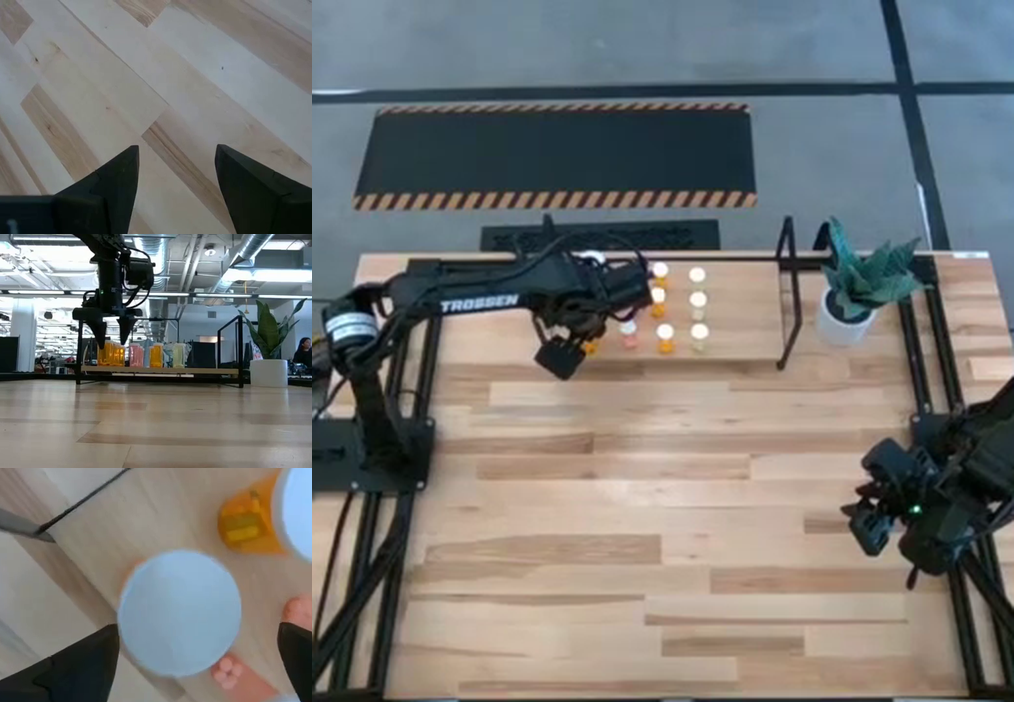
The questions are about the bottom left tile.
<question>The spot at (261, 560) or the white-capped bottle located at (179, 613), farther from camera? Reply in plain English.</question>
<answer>When the spot at (261, 560) and the white-capped bottle located at (179, 613) are compared by camera distance, the farther is the spot at (261, 560).</answer>
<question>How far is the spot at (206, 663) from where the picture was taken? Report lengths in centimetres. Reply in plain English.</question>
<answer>The spot at (206, 663) appears at a camera distance of 9 centimetres.</answer>
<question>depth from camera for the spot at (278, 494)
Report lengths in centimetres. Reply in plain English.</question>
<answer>In camera coordinates, the spot at (278, 494) has a depth of 9 centimetres.</answer>
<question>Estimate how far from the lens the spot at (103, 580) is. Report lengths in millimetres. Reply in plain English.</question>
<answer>In this image, the depth of the spot at (103, 580) is roughly 148 millimetres.</answer>
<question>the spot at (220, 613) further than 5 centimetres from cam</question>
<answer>yes</answer>
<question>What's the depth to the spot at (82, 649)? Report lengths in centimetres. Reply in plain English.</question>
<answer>Along the camera's viewing axis, the spot at (82, 649) is 8 centimetres out.</answer>
